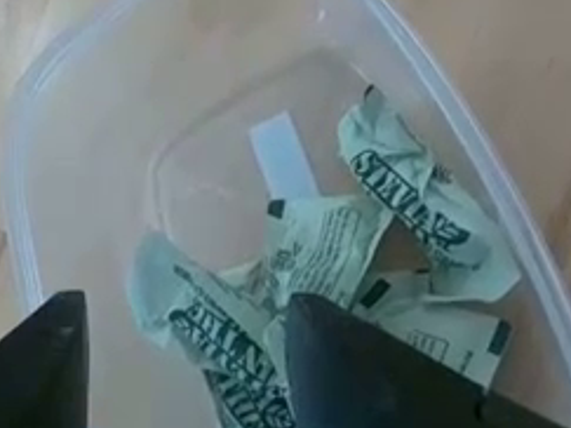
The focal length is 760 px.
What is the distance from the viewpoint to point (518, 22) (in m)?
0.181

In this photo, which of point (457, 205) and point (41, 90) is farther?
point (41, 90)

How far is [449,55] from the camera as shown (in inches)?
7.30

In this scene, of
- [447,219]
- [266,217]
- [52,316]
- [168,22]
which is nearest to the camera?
[52,316]

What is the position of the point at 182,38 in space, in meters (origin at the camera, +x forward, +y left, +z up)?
(0.214, 0.030, 0.050)

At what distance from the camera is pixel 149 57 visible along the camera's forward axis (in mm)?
217

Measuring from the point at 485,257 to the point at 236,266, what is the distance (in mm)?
63

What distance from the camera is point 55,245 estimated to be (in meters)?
0.219

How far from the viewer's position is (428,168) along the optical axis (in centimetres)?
16.8

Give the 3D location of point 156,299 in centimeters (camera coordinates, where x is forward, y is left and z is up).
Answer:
(16.3, 2.8, -1.9)

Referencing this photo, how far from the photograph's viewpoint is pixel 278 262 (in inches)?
6.68

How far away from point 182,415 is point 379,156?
0.083m

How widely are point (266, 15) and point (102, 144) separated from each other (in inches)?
2.35

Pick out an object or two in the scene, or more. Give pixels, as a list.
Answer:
- larger clear bin (69, 165)

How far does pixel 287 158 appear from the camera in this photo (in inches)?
7.71

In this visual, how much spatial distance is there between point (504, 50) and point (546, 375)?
70 millimetres

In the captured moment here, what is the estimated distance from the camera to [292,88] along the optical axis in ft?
0.652

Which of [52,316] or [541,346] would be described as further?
[541,346]
